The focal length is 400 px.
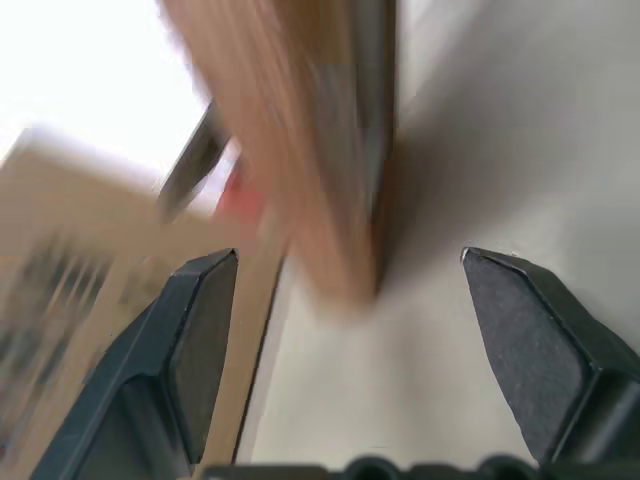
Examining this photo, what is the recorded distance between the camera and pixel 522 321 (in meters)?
0.08

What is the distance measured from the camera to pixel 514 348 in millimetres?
81

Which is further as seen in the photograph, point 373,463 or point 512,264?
point 512,264

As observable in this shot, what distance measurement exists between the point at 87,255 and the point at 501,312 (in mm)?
276

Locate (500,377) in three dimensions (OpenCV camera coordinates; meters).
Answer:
(0.040, 0.030, 0.087)

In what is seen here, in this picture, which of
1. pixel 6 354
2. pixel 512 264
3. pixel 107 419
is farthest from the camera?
pixel 6 354

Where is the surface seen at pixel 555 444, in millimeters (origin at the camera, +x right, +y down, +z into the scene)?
(41, 35, 67)

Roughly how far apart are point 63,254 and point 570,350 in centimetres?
29.9

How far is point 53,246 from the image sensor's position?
268 mm

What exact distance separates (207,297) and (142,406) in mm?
23

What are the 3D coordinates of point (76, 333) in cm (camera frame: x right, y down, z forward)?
(-16.1, 6.1, 25.7)

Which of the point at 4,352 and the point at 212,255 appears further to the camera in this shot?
the point at 4,352

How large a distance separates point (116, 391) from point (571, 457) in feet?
0.24

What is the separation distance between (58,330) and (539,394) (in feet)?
0.92

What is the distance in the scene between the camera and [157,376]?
59mm

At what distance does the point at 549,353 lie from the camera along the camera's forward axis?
69 mm

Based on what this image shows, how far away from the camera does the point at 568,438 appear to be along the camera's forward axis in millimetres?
65

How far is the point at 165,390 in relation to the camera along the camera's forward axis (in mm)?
60

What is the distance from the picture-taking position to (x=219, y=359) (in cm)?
8.4

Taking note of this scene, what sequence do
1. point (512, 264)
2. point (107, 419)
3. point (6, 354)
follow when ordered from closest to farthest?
1. point (107, 419)
2. point (512, 264)
3. point (6, 354)

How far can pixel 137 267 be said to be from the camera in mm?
281

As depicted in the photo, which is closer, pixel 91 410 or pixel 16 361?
pixel 91 410
